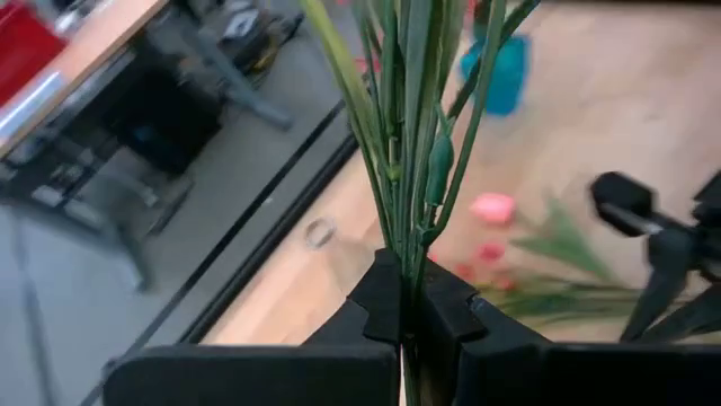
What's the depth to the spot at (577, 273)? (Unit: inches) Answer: 14.7 in or so.
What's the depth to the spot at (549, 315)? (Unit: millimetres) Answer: Roughly 365 mm.
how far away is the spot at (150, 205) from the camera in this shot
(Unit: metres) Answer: The depth is 2.294 m.
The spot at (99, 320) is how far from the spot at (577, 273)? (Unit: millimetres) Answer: That's roughly 2297 mm.
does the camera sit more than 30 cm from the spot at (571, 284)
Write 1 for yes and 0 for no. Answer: 1
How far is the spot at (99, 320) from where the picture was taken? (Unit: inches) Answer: Maybe 75.3 in.
